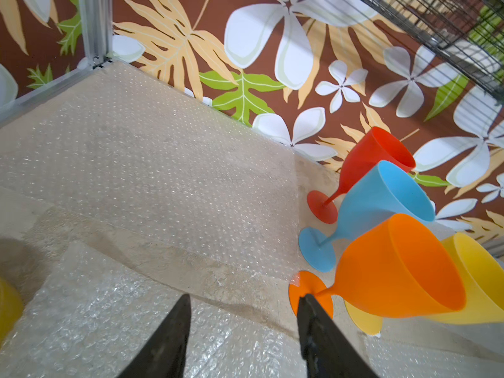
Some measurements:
(1) How far left/right, up/down and in/out from the fingertips is the yellowish tape roll at pixel (x=5, y=307)? (Unit: meters) Reply in plain English.
Solution: About 0.173 meters left, 0.053 meters down and 0.037 meters forward.
(2) Would lining up on the bubble wrap at pixel (x=133, y=156) mean heading right?
Solution: No
(3) After going 0.6 meters forward, am I still short of the bubble wrap at pixel (x=133, y=156)?
Solution: No
(4) Please report the distance between the fingertips and the orange plastic goblet at pixel (x=396, y=277). (Unit: meters) Reply in plain English.
Solution: My estimate: 0.152 meters.
